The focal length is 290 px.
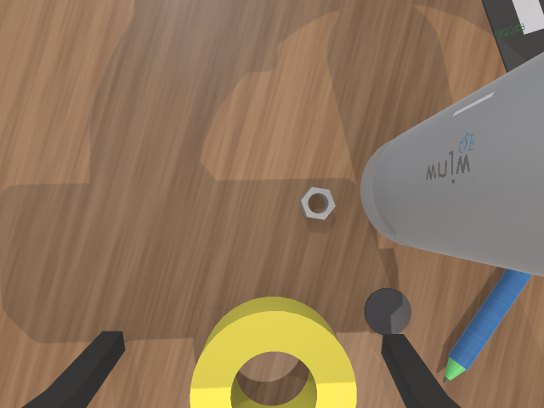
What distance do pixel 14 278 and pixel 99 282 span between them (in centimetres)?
3.6

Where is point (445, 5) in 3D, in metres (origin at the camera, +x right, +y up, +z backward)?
(0.080, 0.091, -0.135)

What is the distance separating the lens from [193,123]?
0.130 m

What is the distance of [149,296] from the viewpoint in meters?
0.127

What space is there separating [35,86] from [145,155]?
0.057 meters

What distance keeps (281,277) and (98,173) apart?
3.61 inches

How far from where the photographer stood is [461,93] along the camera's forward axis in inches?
5.27

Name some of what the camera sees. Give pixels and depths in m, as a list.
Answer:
- pen [485, 322]: 0.123 m
- nut [327, 203]: 0.125 m
- coin [388, 311]: 0.127 m

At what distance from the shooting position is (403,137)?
0.341ft

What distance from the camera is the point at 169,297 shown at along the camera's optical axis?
0.416 ft

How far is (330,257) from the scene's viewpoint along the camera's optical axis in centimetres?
13.0

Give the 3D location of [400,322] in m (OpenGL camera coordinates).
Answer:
(0.056, -0.051, -0.127)

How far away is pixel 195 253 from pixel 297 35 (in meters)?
0.108

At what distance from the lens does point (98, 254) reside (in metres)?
0.126

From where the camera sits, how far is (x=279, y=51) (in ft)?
0.433
